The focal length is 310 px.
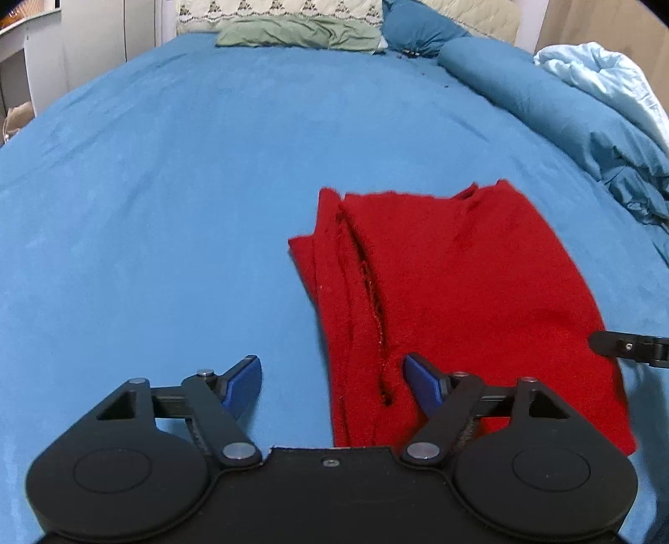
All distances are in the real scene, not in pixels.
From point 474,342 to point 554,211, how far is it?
0.895 feet

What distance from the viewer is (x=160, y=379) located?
0.438 ft

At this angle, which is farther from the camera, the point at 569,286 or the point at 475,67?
the point at 475,67

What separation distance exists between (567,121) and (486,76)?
0.340m

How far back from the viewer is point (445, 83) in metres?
0.719

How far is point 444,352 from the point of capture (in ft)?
0.504

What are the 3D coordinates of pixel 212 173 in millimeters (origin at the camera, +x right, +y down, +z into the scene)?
(-106, -101, 243)

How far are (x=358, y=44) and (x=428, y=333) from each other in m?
1.151

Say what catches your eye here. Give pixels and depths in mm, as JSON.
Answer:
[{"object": "blue bed sheet", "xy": [167, 209], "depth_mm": 211}, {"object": "rolled blue duvet", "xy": [564, 109], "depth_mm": 419}, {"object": "green pillow", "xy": [301, 35], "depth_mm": 829}, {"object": "red knit garment", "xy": [452, 285], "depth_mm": 172}]

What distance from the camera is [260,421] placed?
0.426ft

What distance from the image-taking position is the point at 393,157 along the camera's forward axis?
0.297m

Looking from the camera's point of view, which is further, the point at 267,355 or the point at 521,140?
the point at 521,140

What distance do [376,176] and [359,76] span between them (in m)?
0.473

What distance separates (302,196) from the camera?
0.770ft

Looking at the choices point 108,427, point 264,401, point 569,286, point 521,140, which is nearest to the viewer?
point 108,427

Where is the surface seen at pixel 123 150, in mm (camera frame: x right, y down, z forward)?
(-235, -156, 263)

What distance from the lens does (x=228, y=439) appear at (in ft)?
0.208

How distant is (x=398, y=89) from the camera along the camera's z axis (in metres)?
0.531
